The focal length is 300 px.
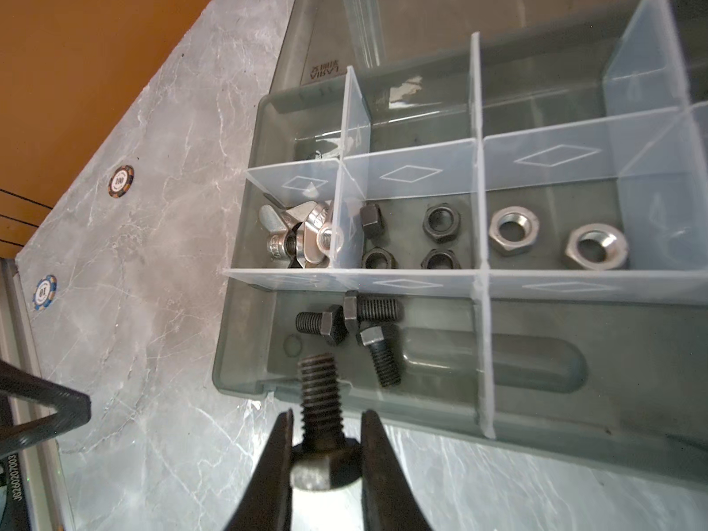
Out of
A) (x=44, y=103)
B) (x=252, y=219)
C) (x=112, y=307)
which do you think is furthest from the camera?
(x=44, y=103)

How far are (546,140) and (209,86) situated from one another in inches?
13.30

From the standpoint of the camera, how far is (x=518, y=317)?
17.6cm

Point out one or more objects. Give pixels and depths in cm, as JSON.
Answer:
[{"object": "organizer box", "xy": [229, 322], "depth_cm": 18.5}, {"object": "black screw", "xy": [320, 386], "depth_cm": 9.2}]

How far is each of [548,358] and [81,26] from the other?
576mm

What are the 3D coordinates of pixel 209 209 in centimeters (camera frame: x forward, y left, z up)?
(27.5, 14.1, 5.0)

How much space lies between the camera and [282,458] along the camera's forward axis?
73mm

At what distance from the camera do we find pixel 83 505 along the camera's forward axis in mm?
241

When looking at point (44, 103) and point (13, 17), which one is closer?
point (13, 17)

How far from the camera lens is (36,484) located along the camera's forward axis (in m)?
0.266

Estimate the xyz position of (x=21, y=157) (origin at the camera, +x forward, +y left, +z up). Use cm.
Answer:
(36.1, 45.3, 13.8)

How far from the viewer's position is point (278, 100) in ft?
0.705

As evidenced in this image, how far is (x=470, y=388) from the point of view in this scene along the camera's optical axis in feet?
0.572

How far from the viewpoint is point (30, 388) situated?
5.55 inches

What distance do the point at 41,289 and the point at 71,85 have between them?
0.255m

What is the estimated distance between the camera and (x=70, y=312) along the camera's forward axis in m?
0.307

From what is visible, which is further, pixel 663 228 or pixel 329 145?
pixel 329 145

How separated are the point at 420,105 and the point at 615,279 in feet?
0.498
